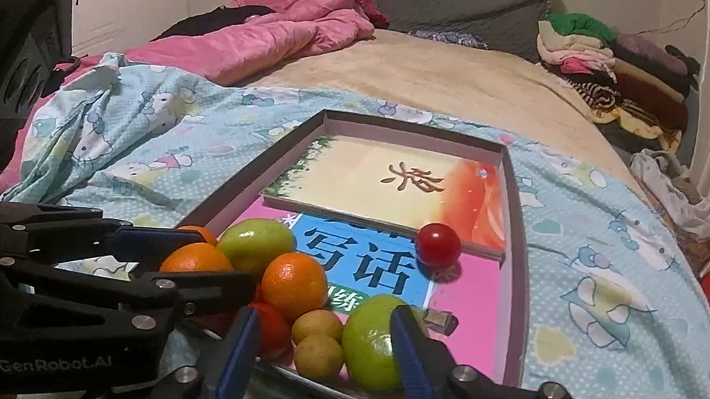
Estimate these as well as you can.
What width must the gripper clear to close on the small tan-yellow round fruit at (318, 355) (cm)?
2.2 centimetres
Checking: how far is the red tomato at (275, 334) from my camera right now (cm)?
14.9 centimetres
At what distance from the camera does the pink quilt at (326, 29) appear (cm)?
95.9 centimetres
Say the depth of the small tan-yellow round fruit at (318, 355). (in cm)
13.0 centimetres
Work out how far the small tan-yellow round fruit at (318, 355) is from the pink quilt at (326, 29). (in cm)
113.9 centimetres
